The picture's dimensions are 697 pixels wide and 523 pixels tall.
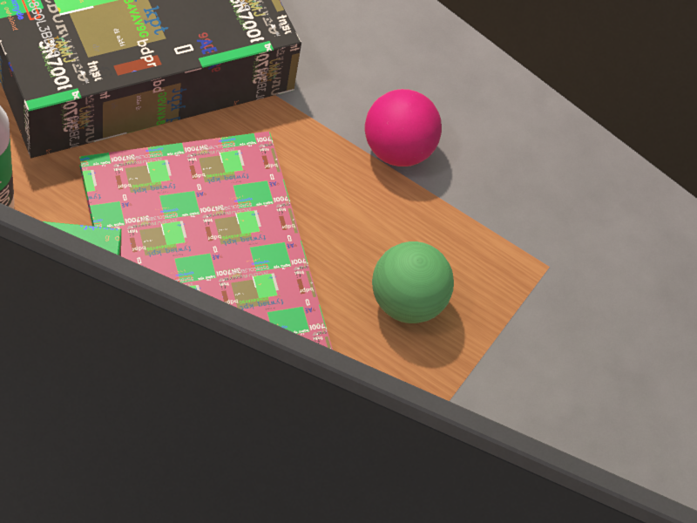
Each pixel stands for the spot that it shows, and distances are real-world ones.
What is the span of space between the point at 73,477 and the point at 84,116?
493mm

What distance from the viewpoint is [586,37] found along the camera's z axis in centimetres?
151.4

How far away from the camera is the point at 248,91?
49.45 inches

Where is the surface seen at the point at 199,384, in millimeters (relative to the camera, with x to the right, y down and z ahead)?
(-56, 46, 634)

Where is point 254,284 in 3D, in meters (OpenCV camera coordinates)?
(-0.065, 0.016, 1.169)

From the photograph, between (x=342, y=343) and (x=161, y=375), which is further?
(x=342, y=343)

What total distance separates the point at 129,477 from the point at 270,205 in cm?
49.9

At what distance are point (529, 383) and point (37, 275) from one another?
0.604 m

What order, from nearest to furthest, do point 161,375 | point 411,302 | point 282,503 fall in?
point 161,375 < point 282,503 < point 411,302

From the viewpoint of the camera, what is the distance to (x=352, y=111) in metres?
1.276

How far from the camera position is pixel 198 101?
1240 millimetres

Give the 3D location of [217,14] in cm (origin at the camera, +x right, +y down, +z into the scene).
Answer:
(-9.6, -18.1, 123.5)

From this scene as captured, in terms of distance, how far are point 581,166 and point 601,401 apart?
0.200 metres

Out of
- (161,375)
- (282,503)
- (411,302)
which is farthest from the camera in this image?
(411,302)

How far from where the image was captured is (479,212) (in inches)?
48.86

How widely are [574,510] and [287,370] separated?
0.112m

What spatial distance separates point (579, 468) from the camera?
57.8cm

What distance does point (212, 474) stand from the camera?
691 millimetres

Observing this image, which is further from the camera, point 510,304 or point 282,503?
point 510,304

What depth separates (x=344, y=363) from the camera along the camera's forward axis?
0.588 m

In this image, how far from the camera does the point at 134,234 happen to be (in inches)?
46.39

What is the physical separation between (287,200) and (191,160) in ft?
0.248
